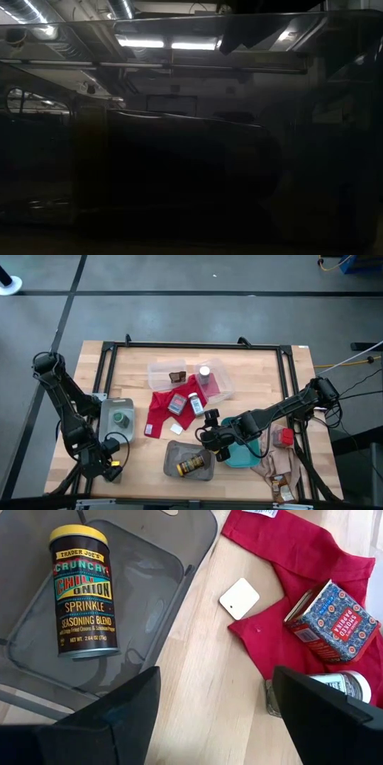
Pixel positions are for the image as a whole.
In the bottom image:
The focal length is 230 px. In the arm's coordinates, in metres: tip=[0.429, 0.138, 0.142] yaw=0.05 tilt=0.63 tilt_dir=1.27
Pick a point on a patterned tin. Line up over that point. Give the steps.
Patterned tin: at (331, 620)
Spot straight below the gripper: (172, 684)
Error right in the picture ≈ 0.171 m
Error up in the picture ≈ 0.071 m
Picture right, in the arm's axes = (cos(yaw), sin(yaw)) = (cos(0.05), sin(0.05)) = (0.999, 0.050)
Picture up, in the arm's axes = (-sin(yaw), cos(yaw)) = (-0.050, 0.999)
Move = error right * picture right + error up * picture up = 0.171 * (0.999, 0.050) + 0.071 * (-0.050, 0.999) = (0.167, 0.079) m
Target = tip + move = (0.429, 0.138) + (0.167, 0.079) = (0.596, 0.217) m
Distance to move = sqrt(0.167^2 + 0.079^2) = 0.185 m
Lined up before moving (within 0.02 m)? 0.185 >= 0.02, so no
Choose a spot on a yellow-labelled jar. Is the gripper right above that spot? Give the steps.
Yellow-labelled jar: at (84, 590)
Spot straight below the gripper: (172, 684)
Error right in the picture ≈ -0.083 m
Error up in the picture ≈ 0.072 m
Picture right, in the arm's axes = (cos(yaw), sin(yaw)) = (cos(0.05), sin(0.05)) = (0.999, 0.050)
Picture up, in the arm's axes = (-sin(yaw), cos(yaw)) = (-0.050, 0.999)
Move = error right * picture right + error up * picture up = -0.083 * (0.999, 0.050) + 0.072 * (-0.050, 0.999) = (-0.087, 0.068) m
Target = tip + move = (0.429, 0.138) + (-0.087, 0.068) = (0.342, 0.206) m
Distance to move = sqrt((-0.087)^2 + 0.068^2) = 0.110 m
Lined up (within 0.02 m)? 0.110 >= 0.02, so no
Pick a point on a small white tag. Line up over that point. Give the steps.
Small white tag: at (238, 598)
Spot straight below the gripper: (172, 684)
Error right in the picture ≈ 0.079 m
Error up in the picture ≈ 0.105 m
Picture right, in the arm's axes = (cos(yaw), sin(yaw)) = (cos(0.05), sin(0.05)) = (0.999, 0.050)
Picture up, in the arm's axes = (-sin(yaw), cos(yaw)) = (-0.050, 0.999)
Move = error right * picture right + error up * picture up = 0.079 * (0.999, 0.050) + 0.105 * (-0.050, 0.999) = (0.074, 0.109) m
Target = tip + move = (0.429, 0.138) + (0.074, 0.109) = (0.503, 0.247) m
Distance to move = sqrt(0.074^2 + 0.109^2) = 0.132 m
Lined up before moving (within 0.02 m)? 0.132 >= 0.02, so no
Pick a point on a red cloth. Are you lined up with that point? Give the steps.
Red cloth: at (301, 558)
Spot straight below the gripper: (172, 684)
Error right in the picture ≈ 0.166 m
Error up in the picture ≈ 0.163 m
Picture right, in the arm's axes = (cos(yaw), sin(yaw)) = (cos(0.05), sin(0.05)) = (0.999, 0.050)
Picture up, in the arm's axes = (-sin(yaw), cos(yaw)) = (-0.050, 0.999)
Move = error right * picture right + error up * picture up = 0.166 * (0.999, 0.050) + 0.163 * (-0.050, 0.999) = (0.158, 0.171) m
Target = tip + move = (0.429, 0.138) + (0.158, 0.171) = (0.587, 0.309) m
Distance to move = sqrt(0.158^2 + 0.171^2) = 0.233 m
Lined up (within 0.02 m)? 0.233 >= 0.02, so no
